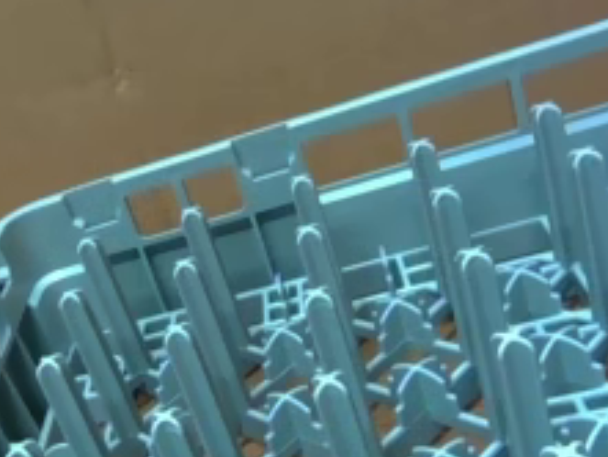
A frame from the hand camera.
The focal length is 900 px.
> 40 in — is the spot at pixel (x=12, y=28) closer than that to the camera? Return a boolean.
true
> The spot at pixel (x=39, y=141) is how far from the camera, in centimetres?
60.4 cm
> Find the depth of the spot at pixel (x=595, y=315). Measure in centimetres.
39.3 cm
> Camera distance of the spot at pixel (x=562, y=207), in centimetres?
41.2 cm
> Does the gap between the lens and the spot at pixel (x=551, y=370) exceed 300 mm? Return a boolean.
true
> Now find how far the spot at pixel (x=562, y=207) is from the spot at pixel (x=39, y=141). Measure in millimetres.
348 mm
